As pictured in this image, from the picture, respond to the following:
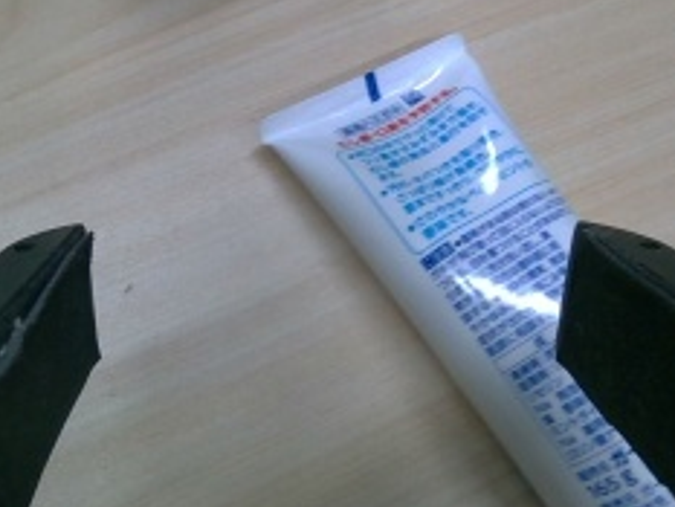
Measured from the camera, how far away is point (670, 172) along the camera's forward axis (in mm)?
186

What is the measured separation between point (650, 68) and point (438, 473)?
13.2 cm

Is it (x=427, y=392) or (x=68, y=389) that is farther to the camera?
(x=427, y=392)

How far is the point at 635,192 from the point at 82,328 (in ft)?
0.503

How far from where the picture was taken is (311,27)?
6.79 inches

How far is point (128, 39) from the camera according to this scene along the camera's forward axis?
6.33 inches

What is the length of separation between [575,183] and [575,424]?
0.075m

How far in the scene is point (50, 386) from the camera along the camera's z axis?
0.078 m

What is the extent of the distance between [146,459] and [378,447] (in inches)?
2.11

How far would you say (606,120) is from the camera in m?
0.185

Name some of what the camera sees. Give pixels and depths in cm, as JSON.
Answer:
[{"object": "tube", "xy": [435, 183], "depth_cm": 14.7}]

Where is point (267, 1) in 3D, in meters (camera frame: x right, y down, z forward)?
(-0.020, -0.071, 0.171)

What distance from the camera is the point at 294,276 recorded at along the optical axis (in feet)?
0.514

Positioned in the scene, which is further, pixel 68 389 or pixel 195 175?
pixel 195 175

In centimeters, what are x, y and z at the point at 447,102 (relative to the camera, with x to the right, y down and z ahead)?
(2.7, -3.8, 16.2)

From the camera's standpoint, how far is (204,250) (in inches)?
6.04

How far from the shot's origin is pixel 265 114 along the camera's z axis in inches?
6.47
